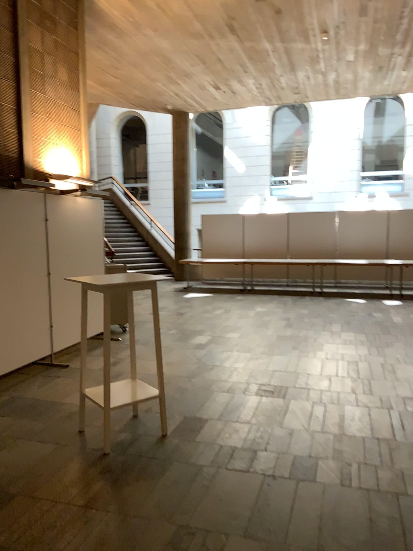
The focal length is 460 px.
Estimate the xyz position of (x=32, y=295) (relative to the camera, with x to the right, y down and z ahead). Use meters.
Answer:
(-1.83, 0.27, 4.85)

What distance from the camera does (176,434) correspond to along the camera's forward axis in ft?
11.2

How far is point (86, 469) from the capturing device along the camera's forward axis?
2918mm

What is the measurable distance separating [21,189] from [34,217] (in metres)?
0.33

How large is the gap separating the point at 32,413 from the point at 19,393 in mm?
546

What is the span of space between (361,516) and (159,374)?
1.61 metres

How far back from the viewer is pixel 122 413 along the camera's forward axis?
12.3 feet

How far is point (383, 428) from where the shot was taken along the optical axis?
350cm

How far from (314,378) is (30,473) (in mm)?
2772

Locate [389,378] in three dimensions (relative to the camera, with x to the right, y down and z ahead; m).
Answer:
(1.81, 1.08, 4.53)

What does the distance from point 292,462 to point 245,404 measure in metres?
1.00

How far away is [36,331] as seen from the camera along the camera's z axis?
195 inches

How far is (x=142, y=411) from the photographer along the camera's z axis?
12.4ft

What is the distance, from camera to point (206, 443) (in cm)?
327

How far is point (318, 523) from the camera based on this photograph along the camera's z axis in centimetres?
238

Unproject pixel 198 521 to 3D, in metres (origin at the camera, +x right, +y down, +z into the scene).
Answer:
(-0.04, 1.32, 2.40)

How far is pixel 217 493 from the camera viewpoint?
104 inches
